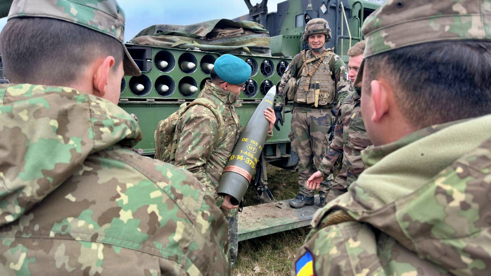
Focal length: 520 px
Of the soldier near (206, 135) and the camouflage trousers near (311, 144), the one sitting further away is the camouflage trousers.
